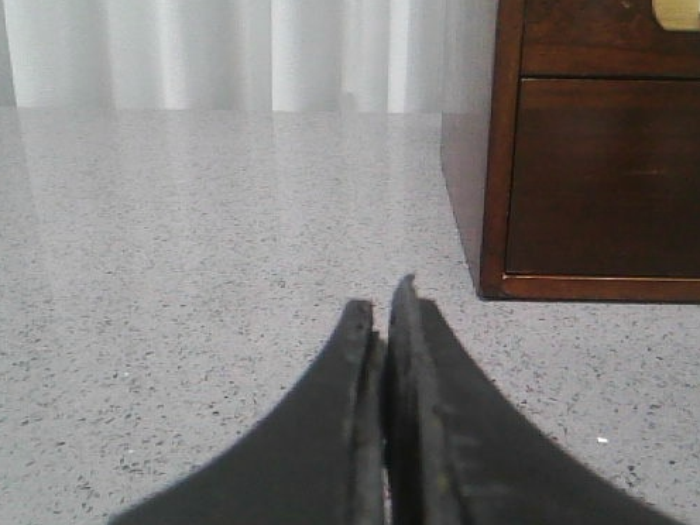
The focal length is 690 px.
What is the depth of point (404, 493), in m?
0.09
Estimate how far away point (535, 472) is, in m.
0.07
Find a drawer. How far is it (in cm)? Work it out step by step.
Location: (697, 181)
Opposite edges: (674, 278), (678, 82)
Size in pixels = sqrt((678 - 674)^2 + (278 - 82)^2) = 196 px
Physical size: about 10.0 cm
Depth = focal length * physical size / size in pixels = 690 * 10.0 / 196 = 35.2 cm
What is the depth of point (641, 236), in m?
0.34
